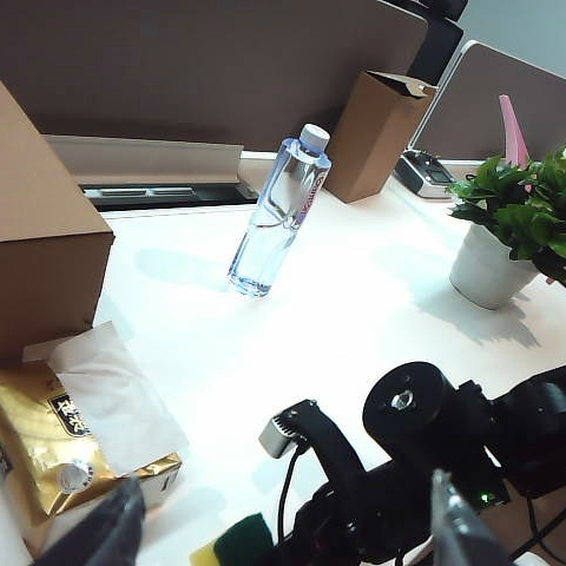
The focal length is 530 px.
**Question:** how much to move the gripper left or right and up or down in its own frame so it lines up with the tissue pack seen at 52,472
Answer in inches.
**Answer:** It's 7.3 inches to the left and 8.2 inches down.

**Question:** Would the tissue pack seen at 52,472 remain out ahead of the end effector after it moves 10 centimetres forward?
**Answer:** yep

